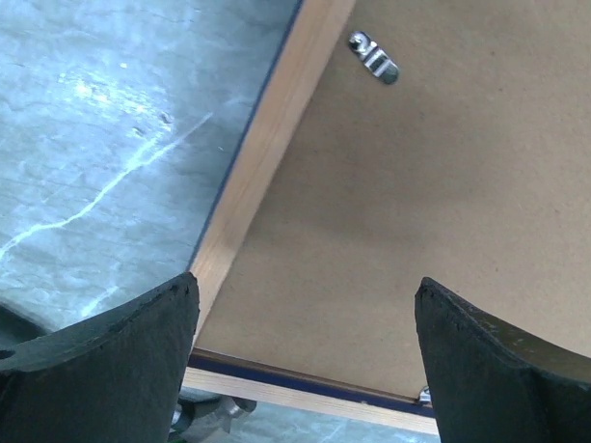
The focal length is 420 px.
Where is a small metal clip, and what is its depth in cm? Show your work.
Location: (371, 55)
Opposite edges: (351, 35), (395, 80)
Size in the image = √((395 − 351)² + (80 − 35)²) = 63 px
Real size ≈ 2.4 cm
Depth = focal length × real size ÷ size in the image = 420 × 2.4 ÷ 63 = 16.0 cm
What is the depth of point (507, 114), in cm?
18.0
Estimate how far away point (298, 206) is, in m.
0.190
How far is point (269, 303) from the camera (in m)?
0.218
